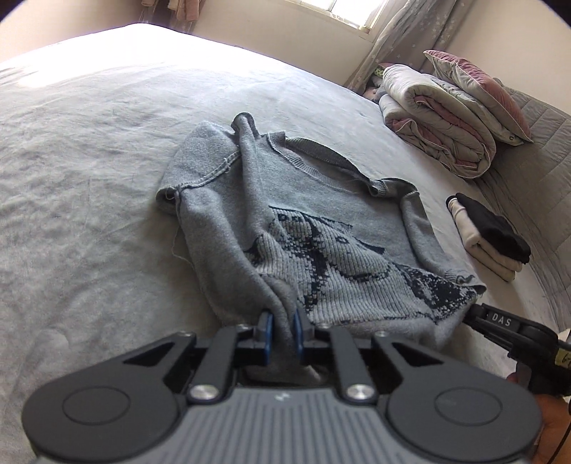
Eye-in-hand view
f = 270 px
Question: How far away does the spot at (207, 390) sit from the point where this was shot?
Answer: 5.9 cm from the camera.

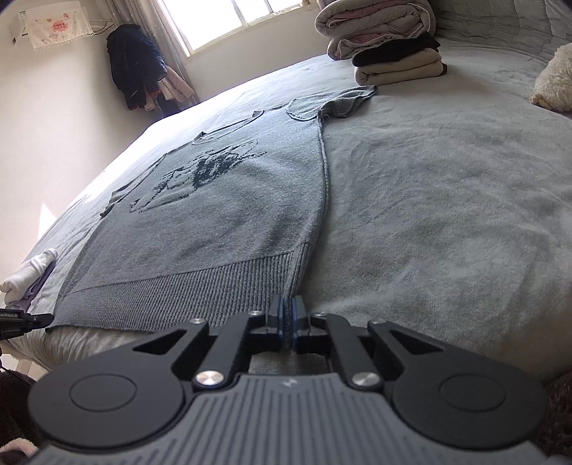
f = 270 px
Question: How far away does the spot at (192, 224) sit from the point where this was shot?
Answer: 28.0 cm from the camera.

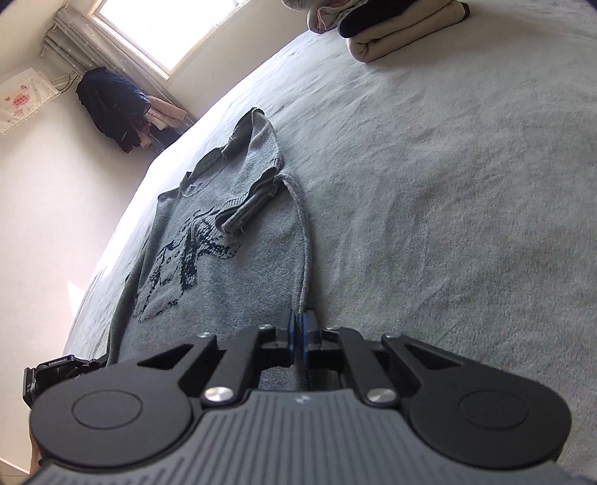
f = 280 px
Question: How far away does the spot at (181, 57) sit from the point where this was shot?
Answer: 198.9 cm from the camera.

